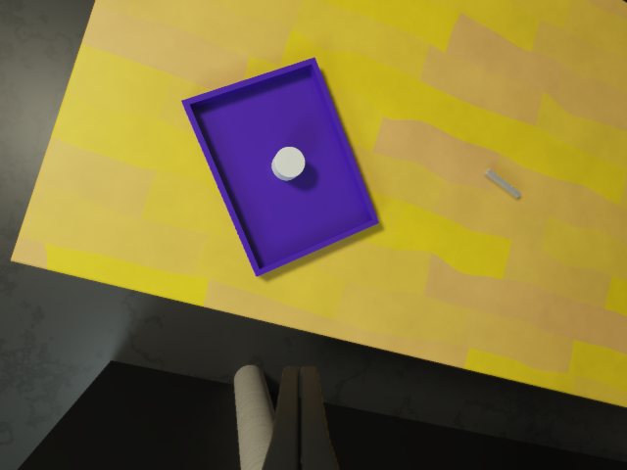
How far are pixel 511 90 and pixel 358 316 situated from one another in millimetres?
338

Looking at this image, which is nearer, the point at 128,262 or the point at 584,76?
the point at 128,262

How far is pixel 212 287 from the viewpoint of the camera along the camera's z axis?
406 millimetres

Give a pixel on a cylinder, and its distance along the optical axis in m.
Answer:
(288, 164), 0.393 m

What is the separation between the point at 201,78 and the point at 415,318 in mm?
354

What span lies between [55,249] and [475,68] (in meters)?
0.502

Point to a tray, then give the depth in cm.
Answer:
(248, 151), 41.0 cm

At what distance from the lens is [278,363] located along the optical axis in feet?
3.890

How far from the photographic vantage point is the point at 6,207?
3.342 ft

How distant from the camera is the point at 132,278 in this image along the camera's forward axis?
15.28 inches

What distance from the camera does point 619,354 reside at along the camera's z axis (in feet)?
1.732

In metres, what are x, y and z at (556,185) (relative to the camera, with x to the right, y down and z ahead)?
(0.312, -0.063, 0.502)

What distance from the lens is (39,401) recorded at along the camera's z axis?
1.041 m

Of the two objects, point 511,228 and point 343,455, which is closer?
point 511,228

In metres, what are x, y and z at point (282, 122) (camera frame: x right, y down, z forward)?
(-0.033, -0.120, 0.417)

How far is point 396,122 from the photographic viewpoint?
1.478 feet

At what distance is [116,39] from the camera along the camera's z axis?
1.255ft

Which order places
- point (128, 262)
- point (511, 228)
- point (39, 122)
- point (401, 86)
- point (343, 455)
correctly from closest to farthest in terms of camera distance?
point (128, 262) → point (401, 86) → point (511, 228) → point (343, 455) → point (39, 122)

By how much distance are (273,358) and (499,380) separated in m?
0.799
